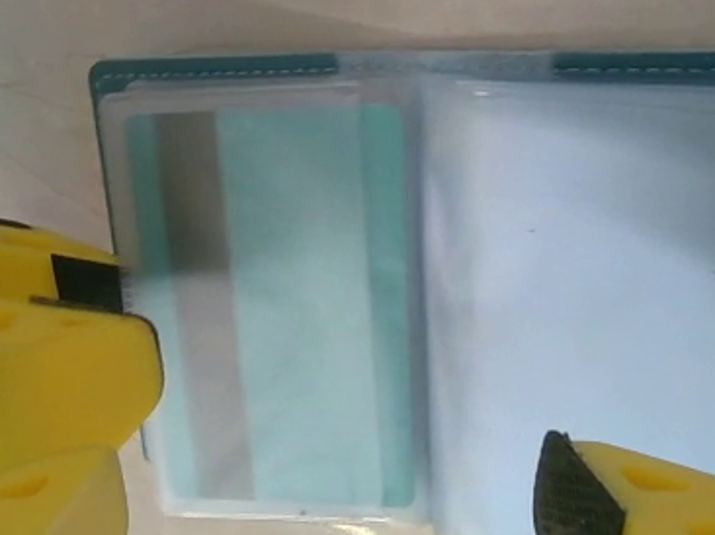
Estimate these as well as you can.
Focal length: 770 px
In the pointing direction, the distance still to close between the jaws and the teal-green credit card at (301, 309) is 2.3 in.
